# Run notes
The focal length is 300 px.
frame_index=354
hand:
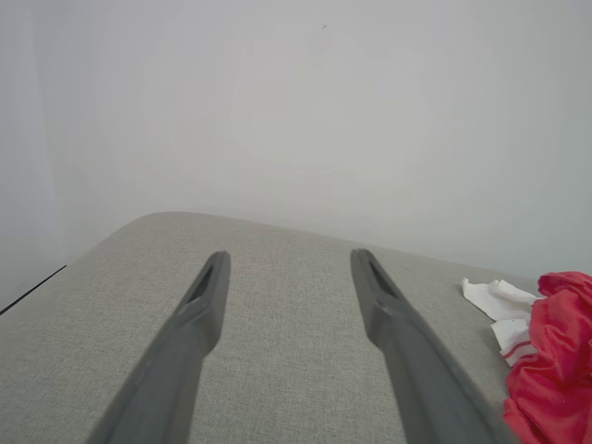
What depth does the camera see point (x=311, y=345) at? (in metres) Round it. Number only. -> 0.30
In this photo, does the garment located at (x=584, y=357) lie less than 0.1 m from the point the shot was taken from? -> No.
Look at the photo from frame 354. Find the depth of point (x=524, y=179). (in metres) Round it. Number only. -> 0.63
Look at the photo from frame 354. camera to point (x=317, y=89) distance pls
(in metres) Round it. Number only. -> 0.57
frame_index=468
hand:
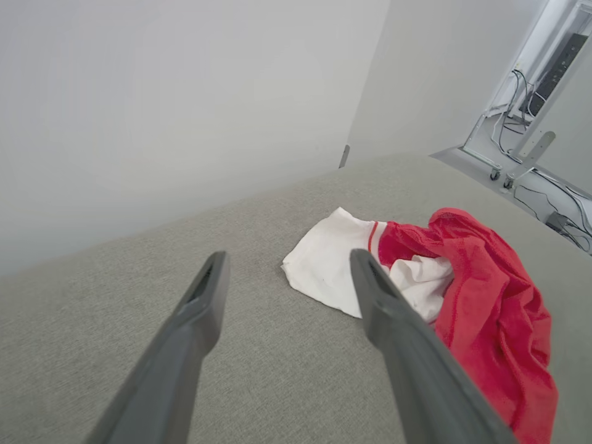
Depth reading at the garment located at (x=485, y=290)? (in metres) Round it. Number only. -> 0.27
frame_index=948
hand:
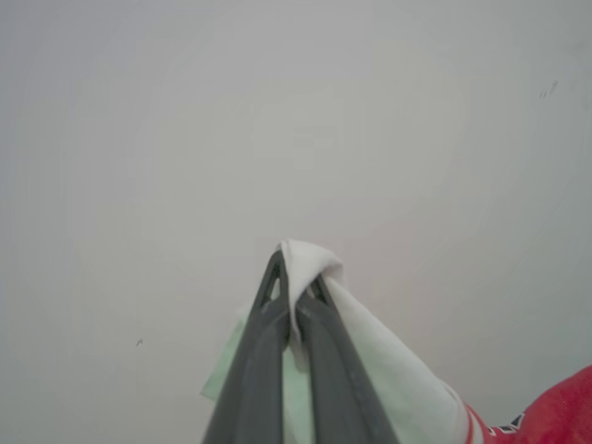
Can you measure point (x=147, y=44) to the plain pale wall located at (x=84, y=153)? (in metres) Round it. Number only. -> 0.14
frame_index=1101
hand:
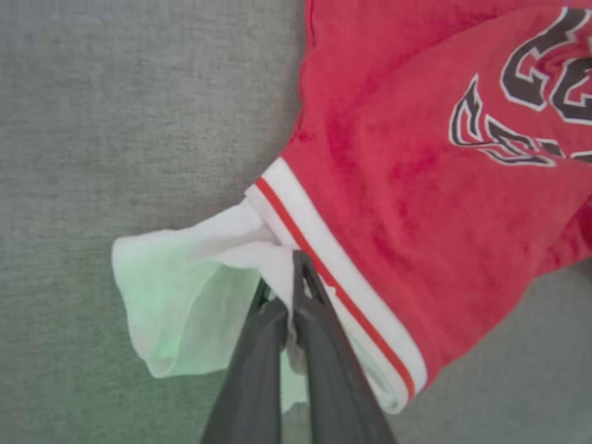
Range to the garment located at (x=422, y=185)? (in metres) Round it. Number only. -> 0.13
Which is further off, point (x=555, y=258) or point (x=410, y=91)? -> point (x=555, y=258)
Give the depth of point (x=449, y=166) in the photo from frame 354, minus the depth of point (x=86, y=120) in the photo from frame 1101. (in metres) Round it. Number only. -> 0.52
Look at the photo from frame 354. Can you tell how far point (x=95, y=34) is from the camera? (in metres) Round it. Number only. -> 0.54
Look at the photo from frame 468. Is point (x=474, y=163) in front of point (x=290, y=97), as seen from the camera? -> No.
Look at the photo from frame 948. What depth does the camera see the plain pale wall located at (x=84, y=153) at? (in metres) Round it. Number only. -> 0.29
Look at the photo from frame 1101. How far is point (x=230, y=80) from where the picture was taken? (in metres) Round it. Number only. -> 0.11
